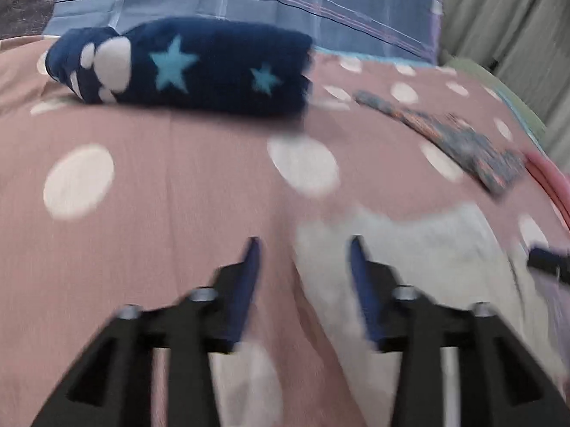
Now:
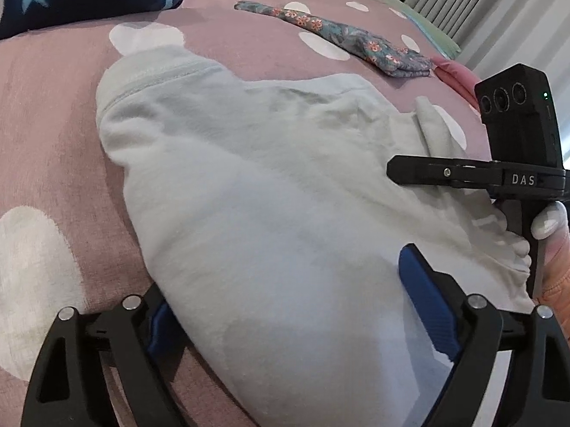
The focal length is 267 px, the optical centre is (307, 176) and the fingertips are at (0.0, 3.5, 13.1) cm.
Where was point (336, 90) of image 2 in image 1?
[462, 228]
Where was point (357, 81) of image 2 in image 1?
[475, 213]
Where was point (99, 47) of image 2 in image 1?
[268, 174]
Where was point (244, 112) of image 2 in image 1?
[402, 264]
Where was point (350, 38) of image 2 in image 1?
[465, 156]
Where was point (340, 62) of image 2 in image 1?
[458, 185]
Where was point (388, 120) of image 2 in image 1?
[497, 261]
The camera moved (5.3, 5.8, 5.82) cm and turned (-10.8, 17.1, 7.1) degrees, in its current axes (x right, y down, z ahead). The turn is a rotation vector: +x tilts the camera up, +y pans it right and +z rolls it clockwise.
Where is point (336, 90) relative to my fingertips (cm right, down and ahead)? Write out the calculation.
Match in image 1: (462, 228)
Lens distortion: too large to triangulate
Depth by eye ≈ 19.0 cm
Right of the camera ≈ 2.2 cm
Down from the camera ≈ -6.4 cm
Offset = (right, down, depth) - fingertips = (2.2, -6.4, 19.0) - (0.0, 3.5, 13.1) = (2.2, -9.9, 5.9) cm
Between the fingers? no
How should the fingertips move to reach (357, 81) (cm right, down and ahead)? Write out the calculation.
Match in image 1: (475, 213)
Lens distortion: too large to triangulate
Depth by eye ≈ 21.5 cm
Right of the camera ≈ 4.3 cm
Down from the camera ≈ -8.2 cm
Offset = (right, down, depth) - fingertips = (4.3, -8.2, 21.5) - (0.0, 3.5, 13.1) = (4.3, -11.7, 8.4) cm
Between the fingers? no
